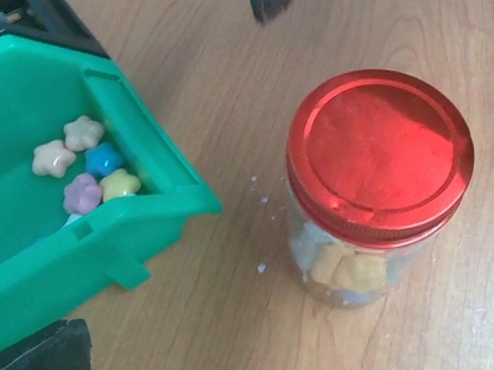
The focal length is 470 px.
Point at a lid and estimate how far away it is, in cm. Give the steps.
Position in the image: (379, 157)
Endpoints: (294, 116), (460, 199)
Size in pixels = √((460 − 294)² + (199 − 116)²) = 186 px
Physical size ≈ 5.9 cm
Depth = focal length × physical size ÷ size in pixels = 470 × 5.9 ÷ 186 = 14.9 cm
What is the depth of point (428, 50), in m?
0.325
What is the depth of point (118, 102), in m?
0.247
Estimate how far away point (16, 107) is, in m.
0.241
